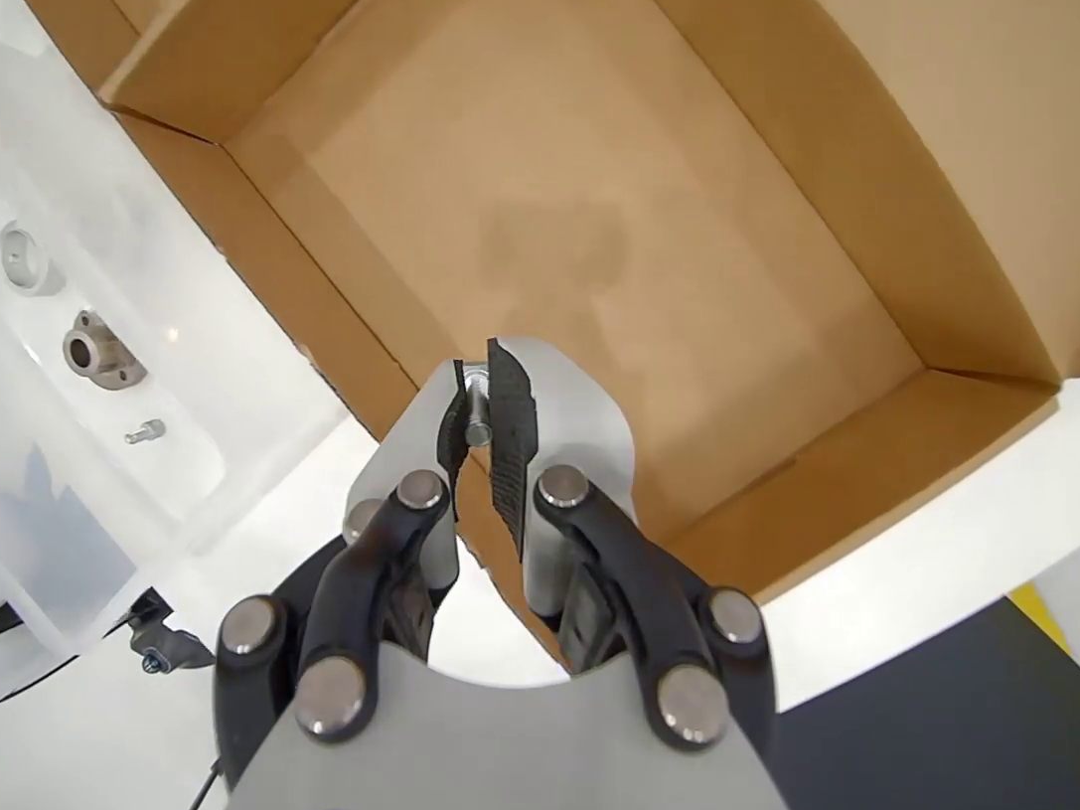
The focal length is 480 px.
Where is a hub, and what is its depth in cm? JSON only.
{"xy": [97, 352], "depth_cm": 28.0}
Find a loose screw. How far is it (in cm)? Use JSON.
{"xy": [146, 431], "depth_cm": 30.5}
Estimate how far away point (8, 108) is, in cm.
28.2
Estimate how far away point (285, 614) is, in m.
0.07
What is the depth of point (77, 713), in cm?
155.1
